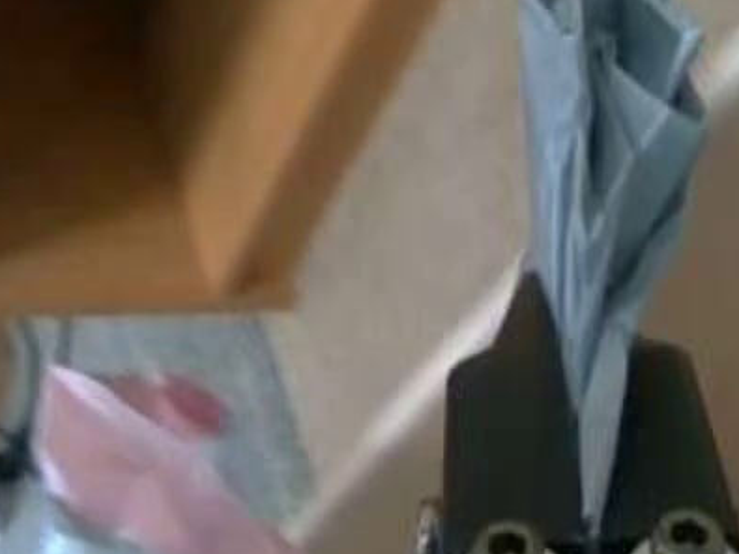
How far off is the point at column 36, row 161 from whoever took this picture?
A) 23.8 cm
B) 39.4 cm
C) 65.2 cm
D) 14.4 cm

C

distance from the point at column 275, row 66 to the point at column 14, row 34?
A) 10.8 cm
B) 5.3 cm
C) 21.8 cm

C

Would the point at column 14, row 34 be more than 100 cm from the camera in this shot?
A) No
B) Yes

A

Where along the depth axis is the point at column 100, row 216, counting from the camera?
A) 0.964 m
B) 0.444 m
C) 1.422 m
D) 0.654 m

D

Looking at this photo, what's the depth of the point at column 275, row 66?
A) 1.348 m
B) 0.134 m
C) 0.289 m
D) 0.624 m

D

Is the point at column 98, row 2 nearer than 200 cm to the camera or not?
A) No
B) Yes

B

